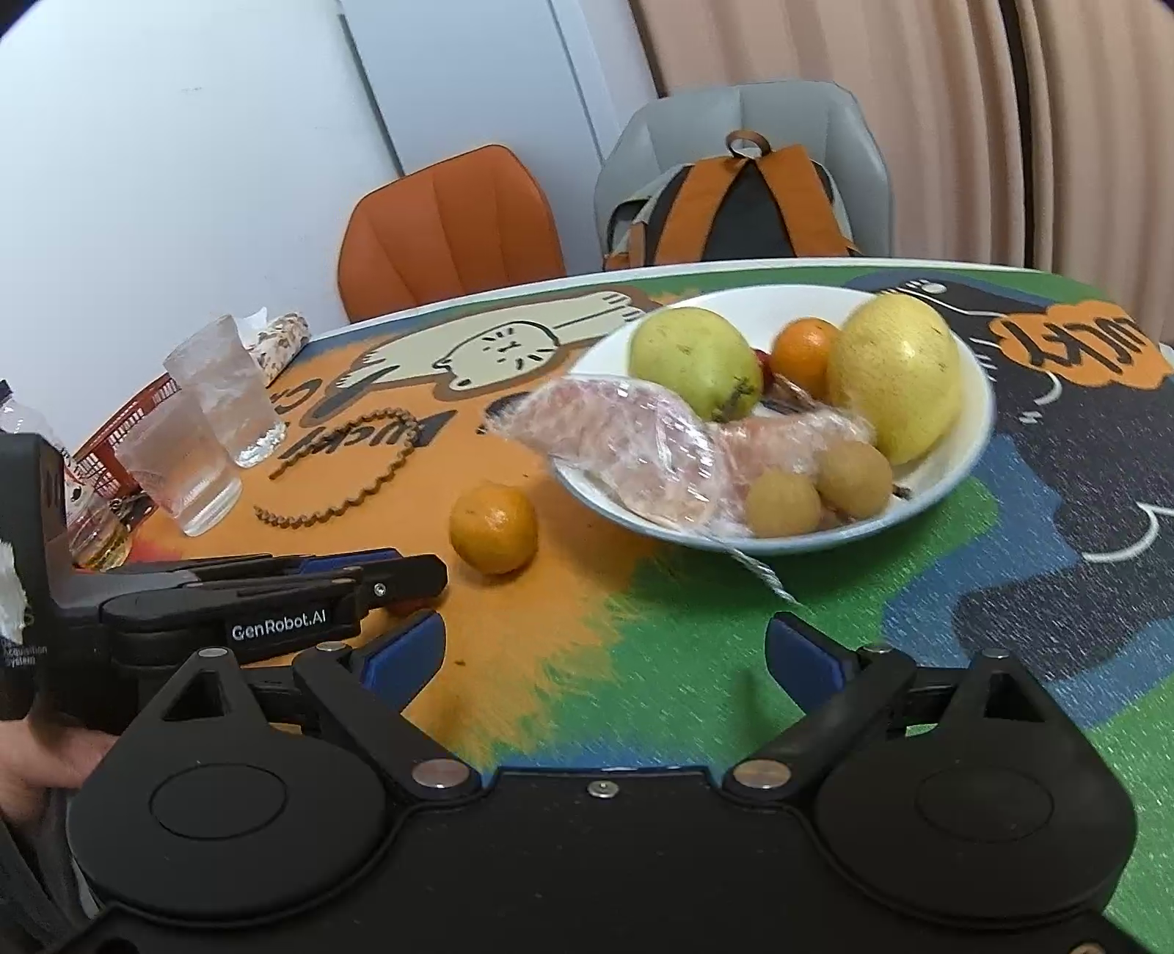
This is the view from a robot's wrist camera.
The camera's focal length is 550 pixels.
the orange width = 3.9 cm
the orange or the bowl in front = The bowl
